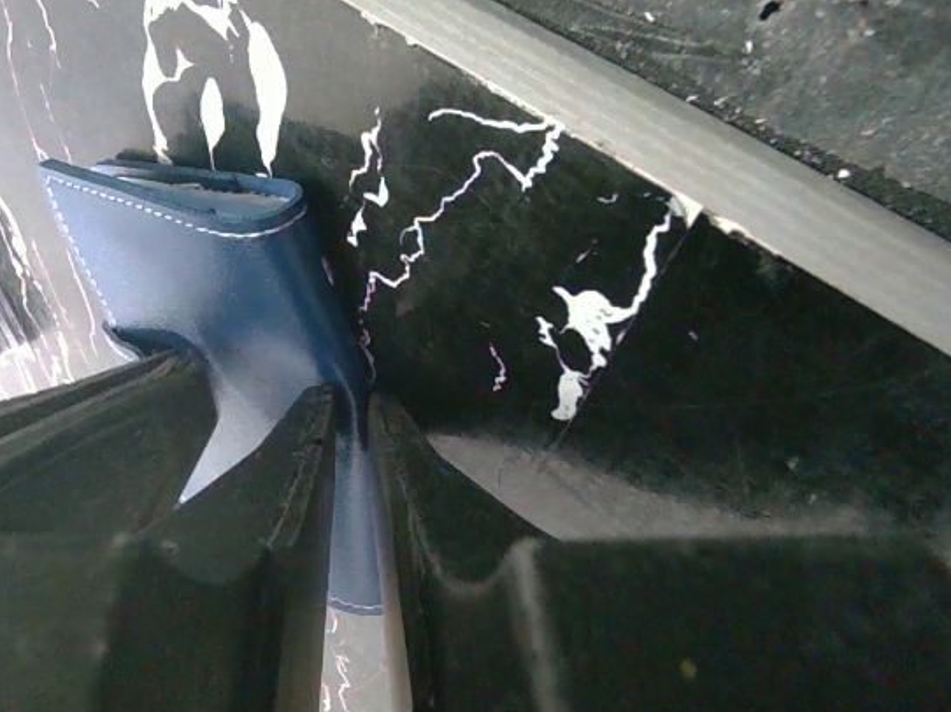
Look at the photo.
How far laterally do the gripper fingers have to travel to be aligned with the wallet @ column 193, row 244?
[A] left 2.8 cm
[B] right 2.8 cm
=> A
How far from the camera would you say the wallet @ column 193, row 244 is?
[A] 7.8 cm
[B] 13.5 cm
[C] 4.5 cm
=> B
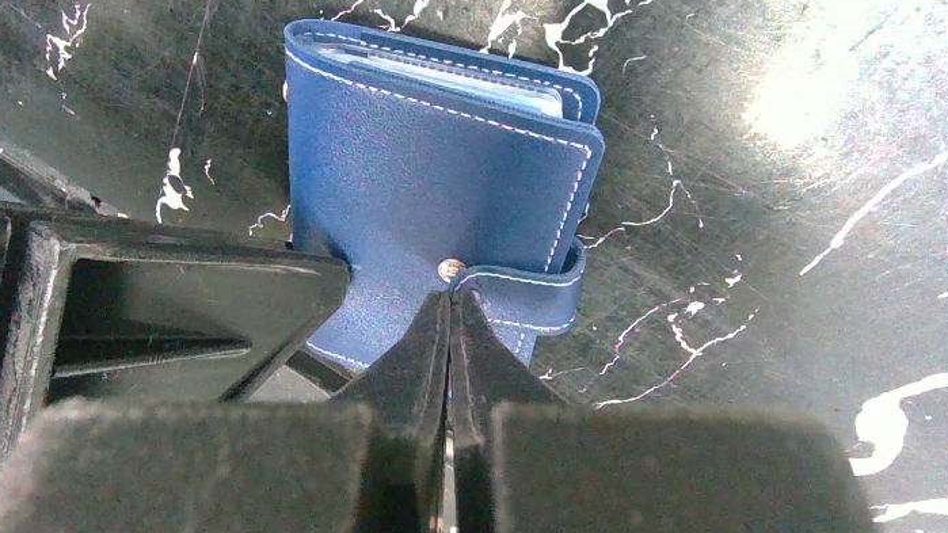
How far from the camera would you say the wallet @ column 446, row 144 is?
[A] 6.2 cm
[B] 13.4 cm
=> B
